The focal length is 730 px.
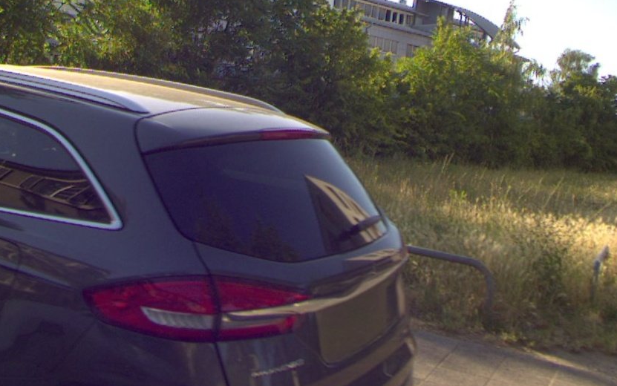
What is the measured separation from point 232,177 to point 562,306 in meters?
4.88

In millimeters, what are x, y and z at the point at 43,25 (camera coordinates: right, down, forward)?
(-6834, -4127, 17922)

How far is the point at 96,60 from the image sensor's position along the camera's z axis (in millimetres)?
23142

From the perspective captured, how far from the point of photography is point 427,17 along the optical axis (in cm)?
7665

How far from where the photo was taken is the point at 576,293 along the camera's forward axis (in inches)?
259

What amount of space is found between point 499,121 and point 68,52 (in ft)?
106

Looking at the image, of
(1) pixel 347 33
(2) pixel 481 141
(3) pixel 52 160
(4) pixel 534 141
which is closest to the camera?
(3) pixel 52 160

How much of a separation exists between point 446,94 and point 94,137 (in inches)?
1512

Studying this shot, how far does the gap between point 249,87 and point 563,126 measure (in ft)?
105

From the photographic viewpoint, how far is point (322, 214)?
2497 mm

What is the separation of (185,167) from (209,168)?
153 millimetres

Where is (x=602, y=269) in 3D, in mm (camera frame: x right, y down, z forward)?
(2396, 582, 6521)

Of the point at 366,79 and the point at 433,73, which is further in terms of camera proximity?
the point at 433,73

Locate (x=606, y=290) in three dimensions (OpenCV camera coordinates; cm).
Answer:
(253, 79, 682)

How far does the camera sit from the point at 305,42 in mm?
28857

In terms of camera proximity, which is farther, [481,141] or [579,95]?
[579,95]

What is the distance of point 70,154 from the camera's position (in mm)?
2235

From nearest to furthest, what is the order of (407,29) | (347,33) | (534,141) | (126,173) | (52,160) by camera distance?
(126,173), (52,160), (347,33), (534,141), (407,29)

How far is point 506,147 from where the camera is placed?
45.5 m

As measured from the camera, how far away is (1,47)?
18.8 meters

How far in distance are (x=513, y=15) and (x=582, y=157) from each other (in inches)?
621

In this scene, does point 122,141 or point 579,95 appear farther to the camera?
point 579,95

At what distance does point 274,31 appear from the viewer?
87.2 ft
